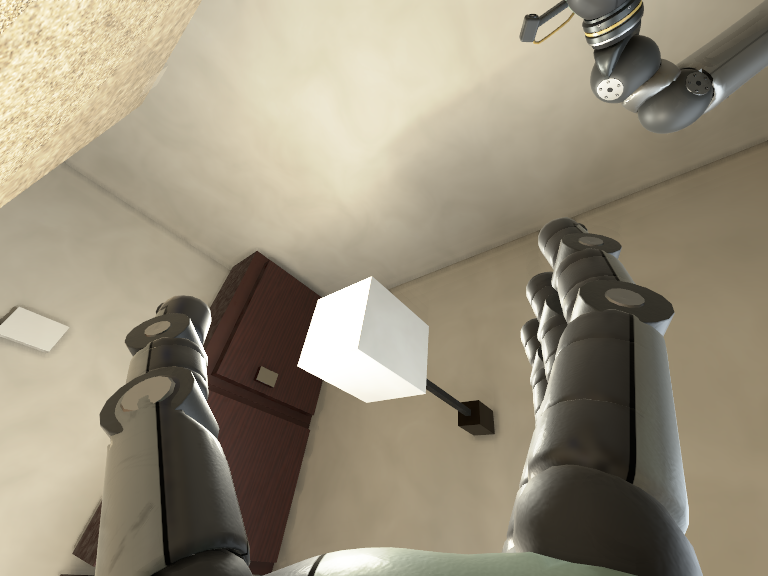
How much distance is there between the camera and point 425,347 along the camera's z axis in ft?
4.030

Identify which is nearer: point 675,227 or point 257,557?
point 675,227

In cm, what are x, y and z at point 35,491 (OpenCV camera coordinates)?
(-187.4, 109.4, 173.1)

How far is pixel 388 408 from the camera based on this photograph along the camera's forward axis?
2191 millimetres

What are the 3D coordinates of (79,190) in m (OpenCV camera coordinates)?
(-2.181, -0.698, 2.306)

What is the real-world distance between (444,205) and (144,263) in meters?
2.308

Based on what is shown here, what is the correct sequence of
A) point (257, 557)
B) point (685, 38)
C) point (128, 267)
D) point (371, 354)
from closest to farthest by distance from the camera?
point (371, 354) < point (685, 38) < point (257, 557) < point (128, 267)

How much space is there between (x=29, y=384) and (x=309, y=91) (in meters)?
2.277

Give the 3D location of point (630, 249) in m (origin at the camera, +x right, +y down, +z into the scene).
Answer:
(1.339, -0.209, 1.749)

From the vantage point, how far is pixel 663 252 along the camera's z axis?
163.4cm

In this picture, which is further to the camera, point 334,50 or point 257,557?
point 257,557

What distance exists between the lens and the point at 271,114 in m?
1.831

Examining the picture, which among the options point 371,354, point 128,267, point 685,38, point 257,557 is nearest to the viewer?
point 371,354

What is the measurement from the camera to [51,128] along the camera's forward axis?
0.918 m

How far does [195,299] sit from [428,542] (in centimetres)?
192.7

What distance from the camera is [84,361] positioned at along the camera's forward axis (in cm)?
204.4

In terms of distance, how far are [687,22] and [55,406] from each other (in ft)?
12.063

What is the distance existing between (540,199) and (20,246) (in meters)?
3.241

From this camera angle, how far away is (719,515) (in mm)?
1068

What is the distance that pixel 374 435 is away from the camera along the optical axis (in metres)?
2.139

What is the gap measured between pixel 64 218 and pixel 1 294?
2.001ft

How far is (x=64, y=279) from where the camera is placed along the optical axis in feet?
6.864

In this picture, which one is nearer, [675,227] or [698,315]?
[698,315]
